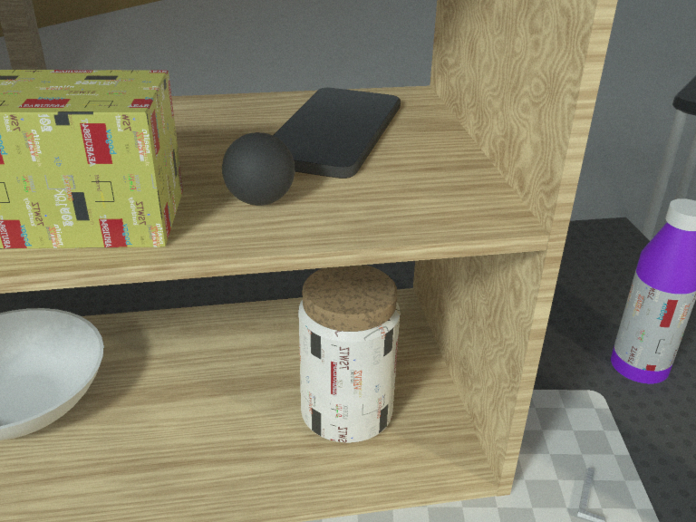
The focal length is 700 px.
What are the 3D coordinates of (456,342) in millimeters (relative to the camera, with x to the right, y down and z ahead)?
(91, 68, 593)

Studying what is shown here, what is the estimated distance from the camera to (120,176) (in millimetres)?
356

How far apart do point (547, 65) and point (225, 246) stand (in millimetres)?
202

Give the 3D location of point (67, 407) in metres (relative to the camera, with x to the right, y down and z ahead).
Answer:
(-0.211, 0.110, 0.530)

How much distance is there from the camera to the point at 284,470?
1.722 ft

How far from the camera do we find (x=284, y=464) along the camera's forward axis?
0.530 metres

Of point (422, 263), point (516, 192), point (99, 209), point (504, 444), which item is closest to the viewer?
point (99, 209)

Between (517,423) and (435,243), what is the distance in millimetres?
166

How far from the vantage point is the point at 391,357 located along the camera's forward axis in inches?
20.34

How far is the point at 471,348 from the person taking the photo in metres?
0.554

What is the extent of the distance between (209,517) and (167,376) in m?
0.154

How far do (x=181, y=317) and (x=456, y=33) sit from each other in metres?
0.363

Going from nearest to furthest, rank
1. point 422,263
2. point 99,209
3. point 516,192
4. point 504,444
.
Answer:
point 99,209, point 516,192, point 504,444, point 422,263

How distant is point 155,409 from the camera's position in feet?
1.888

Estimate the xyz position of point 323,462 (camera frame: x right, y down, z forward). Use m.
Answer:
(-0.018, 0.152, 0.532)

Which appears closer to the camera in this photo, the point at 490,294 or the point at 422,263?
the point at 490,294

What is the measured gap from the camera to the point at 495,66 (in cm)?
46.0

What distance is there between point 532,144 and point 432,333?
28.7 cm

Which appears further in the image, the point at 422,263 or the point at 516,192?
the point at 422,263

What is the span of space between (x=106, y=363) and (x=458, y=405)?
30.8 cm

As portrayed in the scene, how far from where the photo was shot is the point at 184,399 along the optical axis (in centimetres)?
58.6

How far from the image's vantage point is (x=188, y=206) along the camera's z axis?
420 mm
